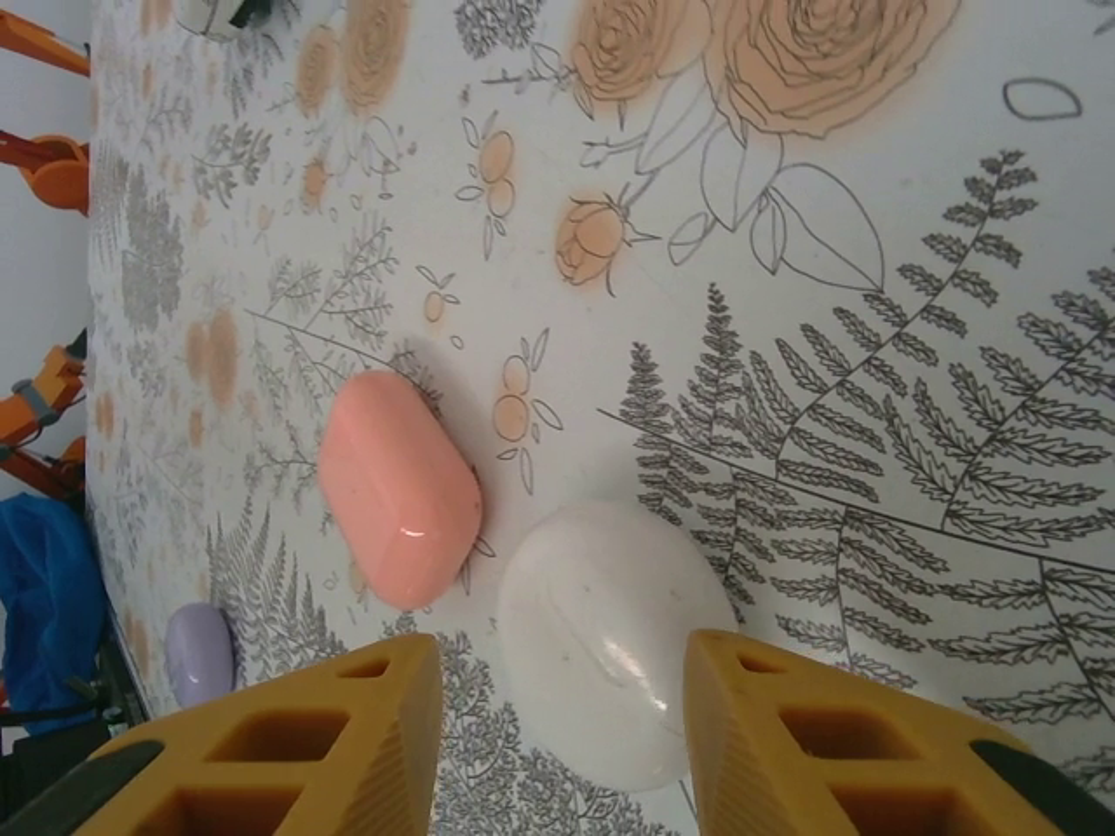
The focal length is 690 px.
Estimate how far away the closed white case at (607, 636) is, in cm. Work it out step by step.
Physical span ≈ 4.6 cm
Endpoints: (565, 765), (649, 514)
Apparent span = √((649 − 565)² + (765 − 514)²) = 265 px
Depth = focal length × physical span ÷ apparent span = 690 × 4.6 ÷ 265 = 12.0 cm
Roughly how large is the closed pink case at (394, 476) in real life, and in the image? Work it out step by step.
Physical span ≈ 6.0 cm
Endpoints: (347, 381), (450, 587)
Apparent span = √((450 − 347)² + (587 − 381)²) = 230 px
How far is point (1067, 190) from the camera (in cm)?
8.1
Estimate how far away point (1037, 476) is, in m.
0.084
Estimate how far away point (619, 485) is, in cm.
13.5
